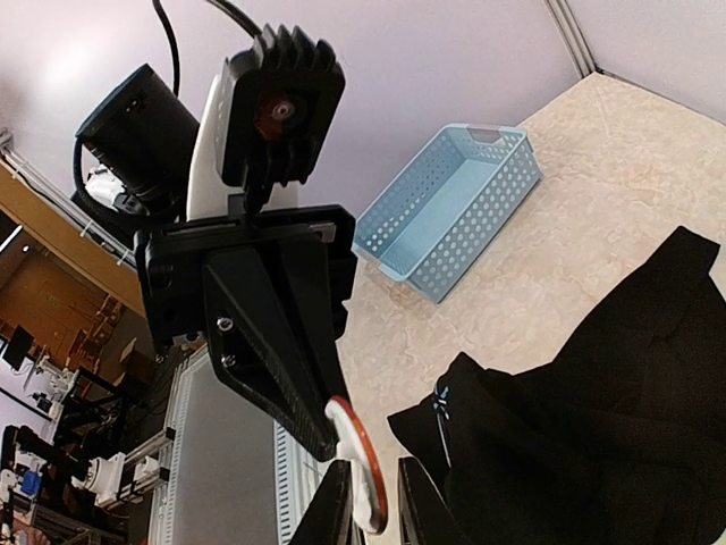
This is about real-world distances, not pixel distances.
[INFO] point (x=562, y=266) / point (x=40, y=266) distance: 5.737 m.
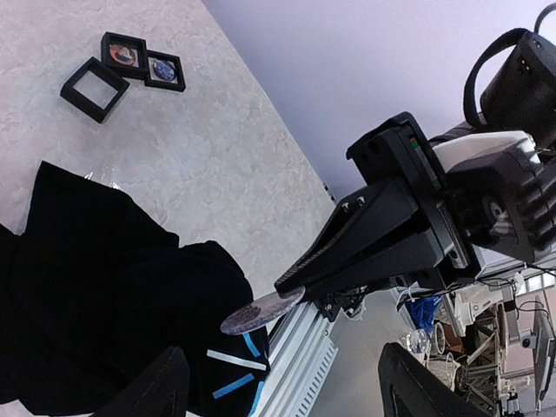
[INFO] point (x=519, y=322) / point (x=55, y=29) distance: 1.145 m.
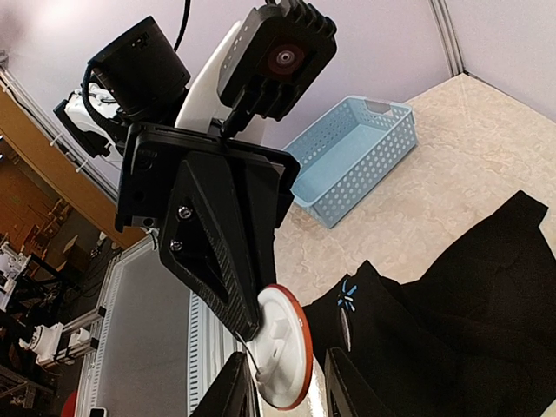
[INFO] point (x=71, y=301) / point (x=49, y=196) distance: 2.643 m.
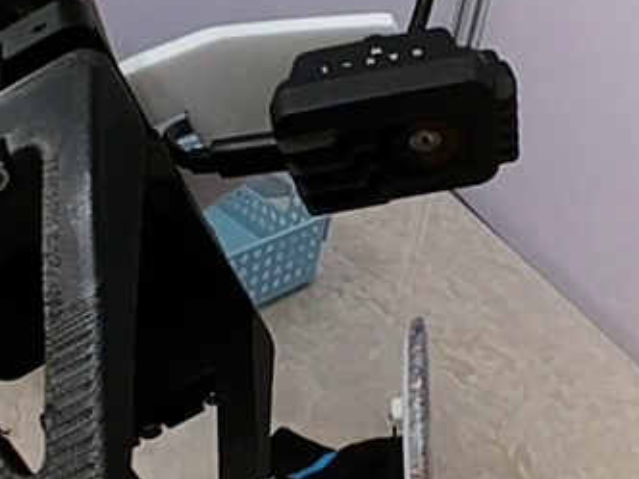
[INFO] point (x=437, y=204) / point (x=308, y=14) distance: 0.305 m.
